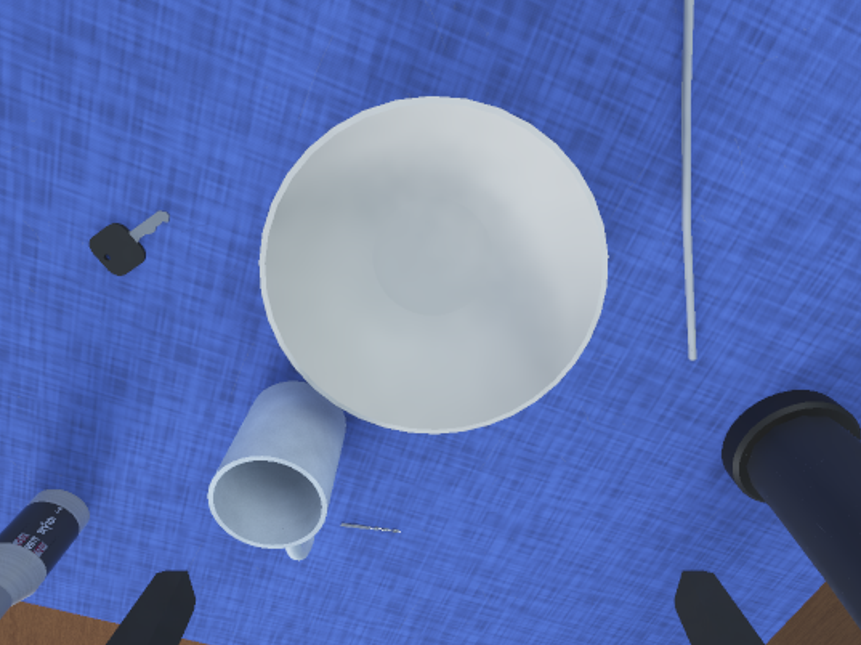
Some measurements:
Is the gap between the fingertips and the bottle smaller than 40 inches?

yes

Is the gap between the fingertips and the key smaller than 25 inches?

yes

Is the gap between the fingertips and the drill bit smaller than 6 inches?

no

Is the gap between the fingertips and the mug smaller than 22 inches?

yes

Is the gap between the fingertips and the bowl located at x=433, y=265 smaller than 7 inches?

no

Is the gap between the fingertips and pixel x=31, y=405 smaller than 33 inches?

yes

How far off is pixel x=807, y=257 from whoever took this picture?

14 inches

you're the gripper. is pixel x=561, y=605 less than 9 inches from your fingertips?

no

